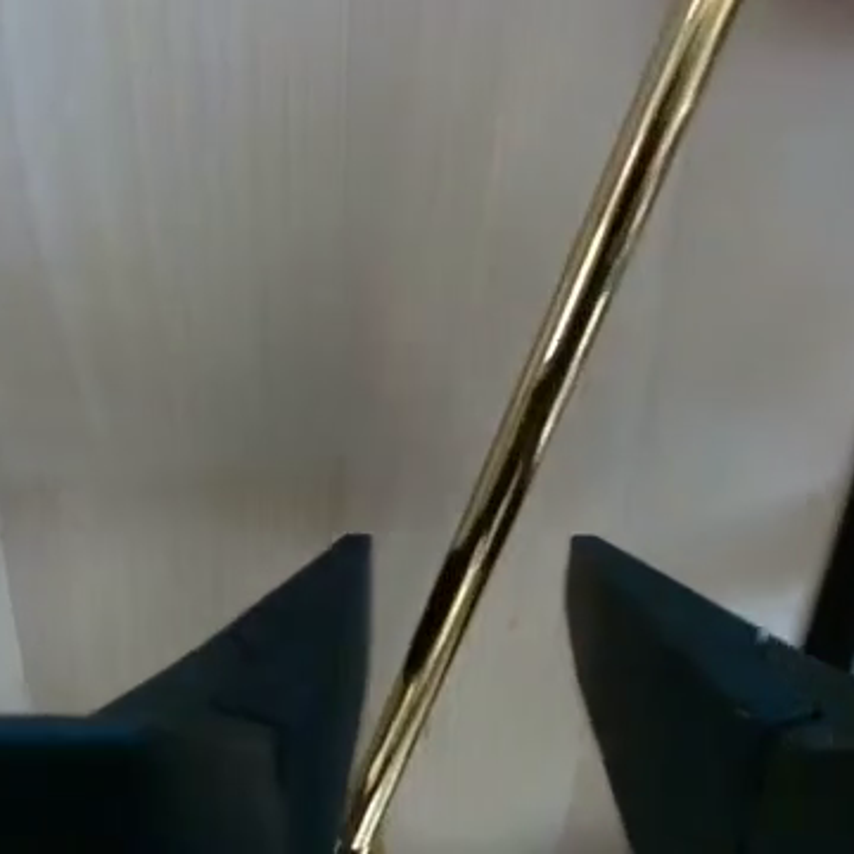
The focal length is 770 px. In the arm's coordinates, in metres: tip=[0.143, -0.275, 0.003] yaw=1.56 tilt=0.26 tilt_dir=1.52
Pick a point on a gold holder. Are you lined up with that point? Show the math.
Gold holder: pixel (691, 36)
Spot straight below the gripper: (442, 531)
Error right in the image ~ 0.032 m
Error up in the image ~ 0.069 m
Image right, in the arm's axes = (cos(yaw), sin(yaw)) = (cos(1.56), sin(1.56)) = (0.011, 1.000)
Image up, in the arm's axes = (-sin(yaw), cos(yaw)) = (-1.000, 0.011)
Move = error right * image right + error up * image up = 0.032 * (0.011, 1.000) + 0.069 * (-1.000, 0.011) = (-0.069, 0.033) m
Goal = tip + move = (0.143, -0.275) + (-0.069, 0.033) = (0.074, -0.242) m
Length of the move = sqrt((-0.069)**2 + 0.033**2) = 0.076 m
Lined up (within 0.02 m)? 0.076 >= 0.02, so no
